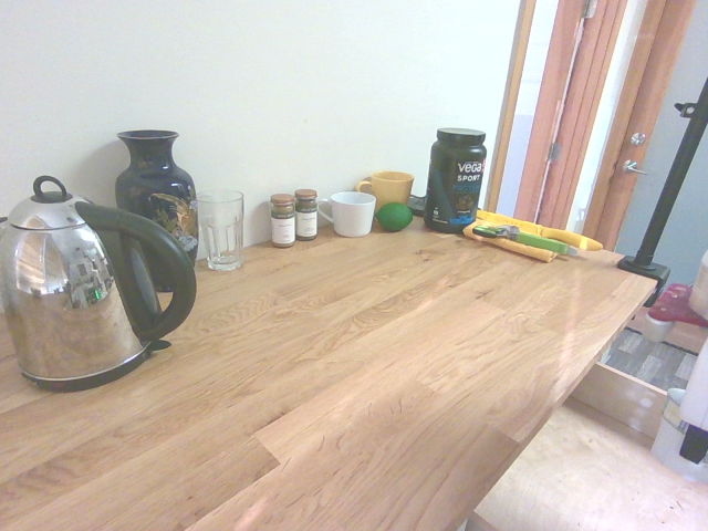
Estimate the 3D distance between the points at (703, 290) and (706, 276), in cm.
1.4
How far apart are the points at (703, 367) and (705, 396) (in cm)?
2.4
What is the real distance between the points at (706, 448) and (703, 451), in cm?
0.7
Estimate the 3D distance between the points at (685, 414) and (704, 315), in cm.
9.5
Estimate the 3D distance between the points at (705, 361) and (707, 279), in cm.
8.1
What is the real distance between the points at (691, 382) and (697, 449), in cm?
15.1
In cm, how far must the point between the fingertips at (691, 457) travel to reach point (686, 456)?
1.0
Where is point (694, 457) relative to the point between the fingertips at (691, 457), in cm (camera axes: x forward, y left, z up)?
-0.9, 0.5, 0.4
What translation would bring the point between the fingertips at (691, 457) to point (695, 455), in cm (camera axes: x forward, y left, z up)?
-1.1, 0.5, 0.8
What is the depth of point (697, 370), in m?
0.369
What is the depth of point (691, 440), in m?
0.461
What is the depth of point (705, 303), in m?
0.402
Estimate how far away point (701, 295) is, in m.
0.406
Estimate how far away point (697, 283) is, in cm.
41.4
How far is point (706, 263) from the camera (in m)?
0.405
